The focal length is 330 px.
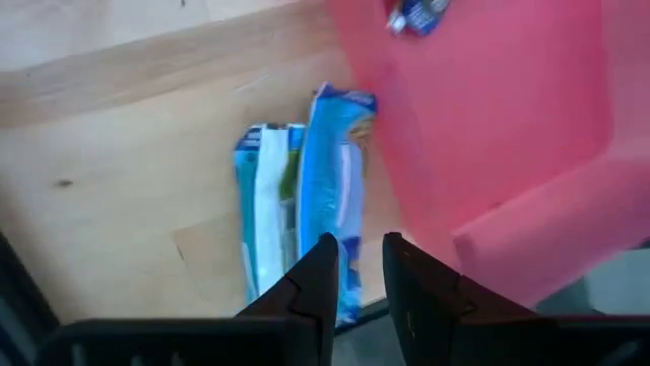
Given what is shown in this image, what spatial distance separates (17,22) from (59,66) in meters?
0.022

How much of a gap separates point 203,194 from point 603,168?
292 millimetres

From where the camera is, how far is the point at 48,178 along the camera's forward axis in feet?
0.537

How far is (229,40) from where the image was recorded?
0.554 feet

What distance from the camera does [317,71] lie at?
0.605ft

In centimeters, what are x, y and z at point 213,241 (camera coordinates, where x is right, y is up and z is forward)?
(-6.6, -3.2, 19.1)

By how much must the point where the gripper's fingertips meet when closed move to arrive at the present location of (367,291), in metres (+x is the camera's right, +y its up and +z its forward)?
(0.017, -0.052, 0.115)

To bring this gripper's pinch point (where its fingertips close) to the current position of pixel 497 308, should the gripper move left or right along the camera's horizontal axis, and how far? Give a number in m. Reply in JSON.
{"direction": "right", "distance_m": 0.021}

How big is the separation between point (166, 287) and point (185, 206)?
5.0 centimetres

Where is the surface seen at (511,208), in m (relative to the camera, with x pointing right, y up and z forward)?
(0.135, -0.017, 0.241)

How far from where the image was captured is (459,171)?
8.82 inches

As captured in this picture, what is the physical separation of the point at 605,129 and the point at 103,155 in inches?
13.35

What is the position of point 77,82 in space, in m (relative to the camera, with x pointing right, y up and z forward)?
(-0.121, 0.050, 0.157)

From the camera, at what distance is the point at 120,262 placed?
18.1 centimetres

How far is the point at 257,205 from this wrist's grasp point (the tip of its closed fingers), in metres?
0.071

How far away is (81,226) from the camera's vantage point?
17.3 centimetres

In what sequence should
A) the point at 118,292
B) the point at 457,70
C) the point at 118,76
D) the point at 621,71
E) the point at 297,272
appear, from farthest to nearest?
the point at 621,71 → the point at 457,70 → the point at 118,292 → the point at 118,76 → the point at 297,272

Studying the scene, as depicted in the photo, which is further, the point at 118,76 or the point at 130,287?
the point at 130,287

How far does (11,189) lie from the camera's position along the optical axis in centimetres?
16.1

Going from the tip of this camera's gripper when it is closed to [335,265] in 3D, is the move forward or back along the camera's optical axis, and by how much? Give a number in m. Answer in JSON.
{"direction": "back", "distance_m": 0.025}

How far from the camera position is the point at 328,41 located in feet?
0.597

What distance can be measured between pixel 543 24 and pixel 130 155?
0.869 ft

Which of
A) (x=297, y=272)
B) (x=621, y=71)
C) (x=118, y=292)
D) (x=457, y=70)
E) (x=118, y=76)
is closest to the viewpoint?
(x=297, y=272)

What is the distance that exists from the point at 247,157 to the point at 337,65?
7.4 cm

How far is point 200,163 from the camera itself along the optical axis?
18.0cm

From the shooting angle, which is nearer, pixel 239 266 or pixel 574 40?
pixel 239 266

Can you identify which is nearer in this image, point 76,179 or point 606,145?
point 76,179
